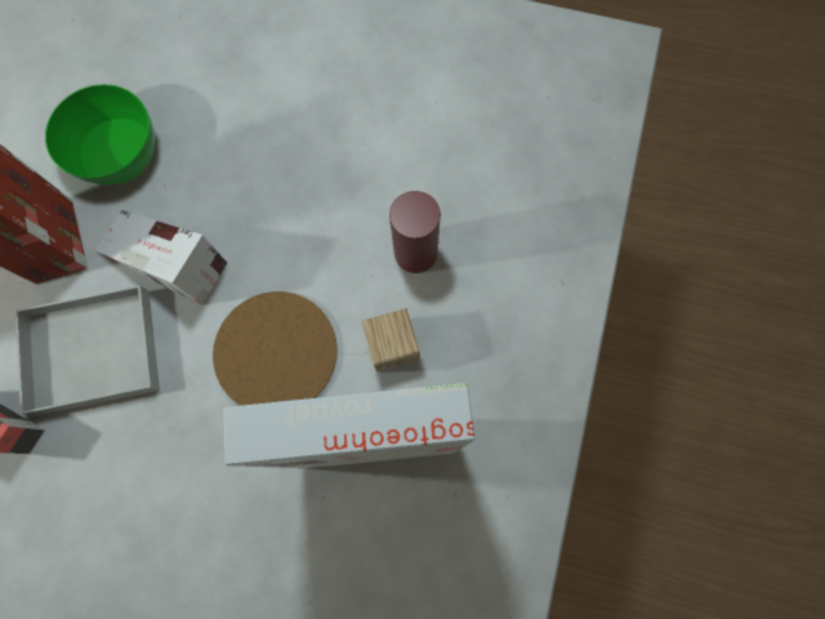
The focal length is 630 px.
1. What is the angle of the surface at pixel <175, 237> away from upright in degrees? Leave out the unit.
59
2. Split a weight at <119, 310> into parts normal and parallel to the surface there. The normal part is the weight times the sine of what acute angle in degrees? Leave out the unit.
90
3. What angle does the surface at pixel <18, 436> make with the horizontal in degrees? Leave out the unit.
90
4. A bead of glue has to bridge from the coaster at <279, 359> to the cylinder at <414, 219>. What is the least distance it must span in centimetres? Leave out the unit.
7.6
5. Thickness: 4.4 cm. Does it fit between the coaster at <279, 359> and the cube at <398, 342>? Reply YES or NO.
NO
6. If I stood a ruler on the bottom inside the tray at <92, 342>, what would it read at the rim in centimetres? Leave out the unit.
1.7
